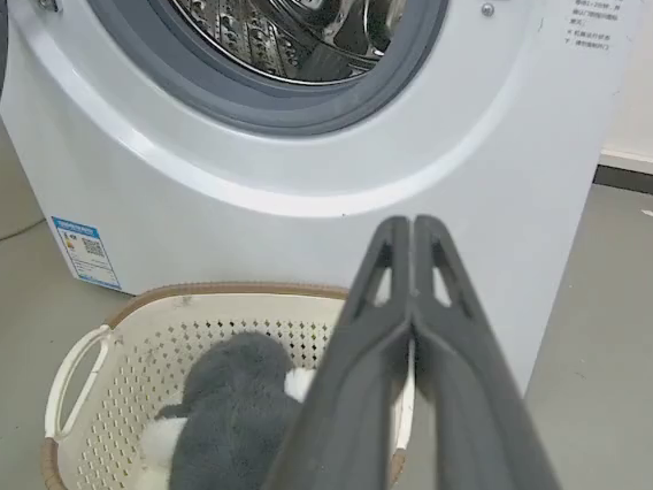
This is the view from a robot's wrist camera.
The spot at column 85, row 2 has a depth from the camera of 52.9 cm.
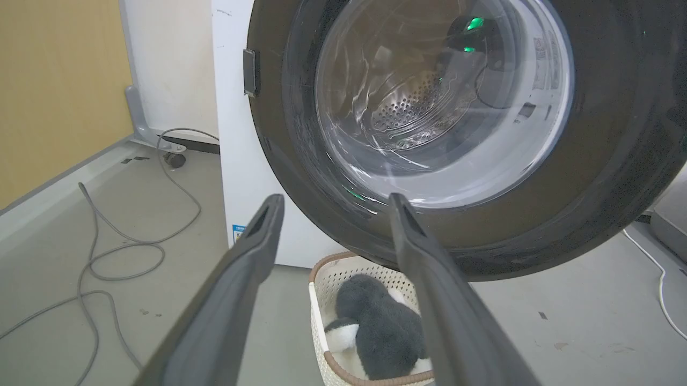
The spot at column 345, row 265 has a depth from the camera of 55.5 cm.
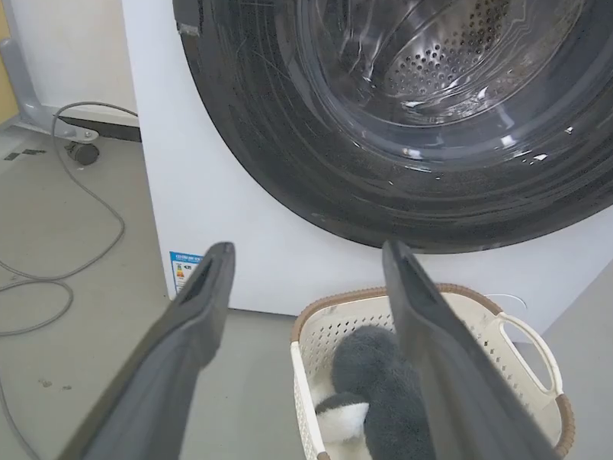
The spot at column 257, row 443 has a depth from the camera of 49.0 cm.
